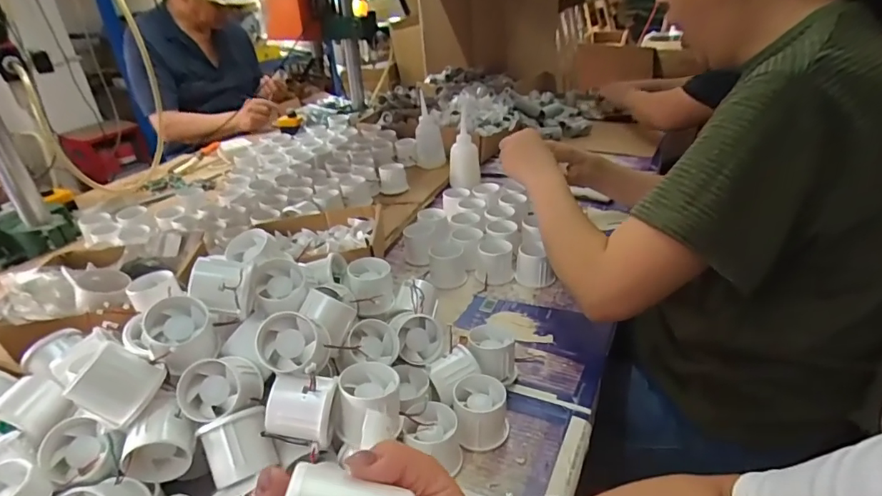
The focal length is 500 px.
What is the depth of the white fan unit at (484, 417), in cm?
48.7
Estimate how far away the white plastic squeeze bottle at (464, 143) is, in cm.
105.0
